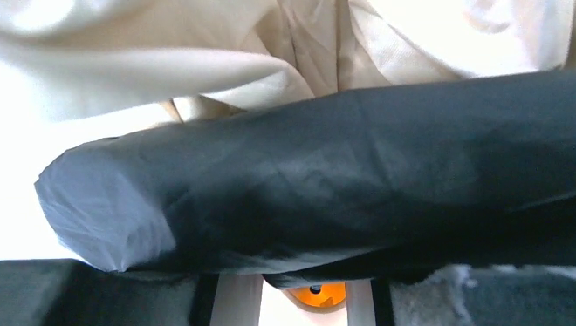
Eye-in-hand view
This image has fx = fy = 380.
<question>What's the depth of the surface at (462,283) in this frame?</question>
<answer>1.3 inches</answer>
<question>What distance separates the surface at (116,293) from the surface at (58,296)?</question>
<answer>0.2 inches</answer>
<question>How far from the camera would you say the surface at (116,293) is?</question>
<answer>1.4 inches</answer>
<question>farther from camera: the surface at (219,108) or the surface at (490,300)?</question>
<answer>the surface at (219,108)</answer>
<question>The surface at (30,285) — depth?</question>
<answer>1.4 inches</answer>
<question>Can you tell if the surface at (58,296) is more than 2 inches away from the camera? Write 1 for yes and 0 for no.</question>
<answer>0</answer>
<question>From where this photo was taken, how far away is the surface at (113,277)?</question>
<answer>1.4 inches</answer>
